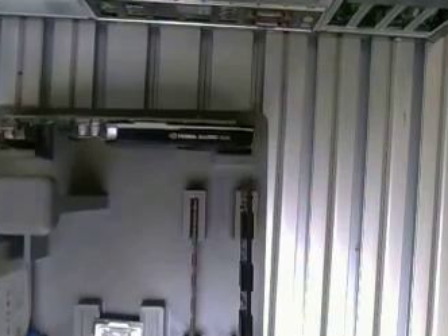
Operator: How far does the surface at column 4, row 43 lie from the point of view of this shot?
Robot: 395 millimeters
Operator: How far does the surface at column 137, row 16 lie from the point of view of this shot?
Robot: 384 millimeters
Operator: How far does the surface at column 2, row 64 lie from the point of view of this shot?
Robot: 394 millimeters
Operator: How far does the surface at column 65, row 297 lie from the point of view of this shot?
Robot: 383 millimeters
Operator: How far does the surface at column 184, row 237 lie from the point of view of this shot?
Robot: 387 millimeters
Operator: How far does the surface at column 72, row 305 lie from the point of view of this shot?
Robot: 383 millimeters
